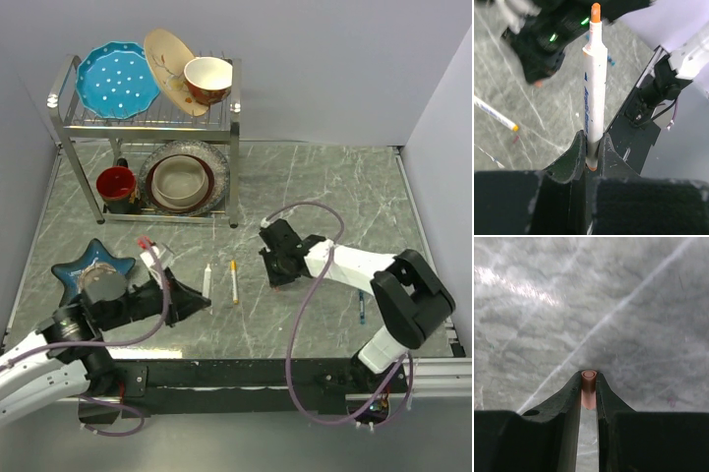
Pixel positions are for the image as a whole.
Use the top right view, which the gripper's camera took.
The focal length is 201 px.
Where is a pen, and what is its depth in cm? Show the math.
Position in the image: (593, 87)
Edge pixels: (584, 86), (605, 86)
Span in the image = 605 − 584 = 21 px
Physical span ≈ 1.2 cm
Depth = focal length × physical span ÷ span in the image = 201 × 1.2 ÷ 21 = 11.5 cm
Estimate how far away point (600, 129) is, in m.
0.12
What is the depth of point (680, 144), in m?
0.56
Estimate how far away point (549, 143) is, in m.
0.38
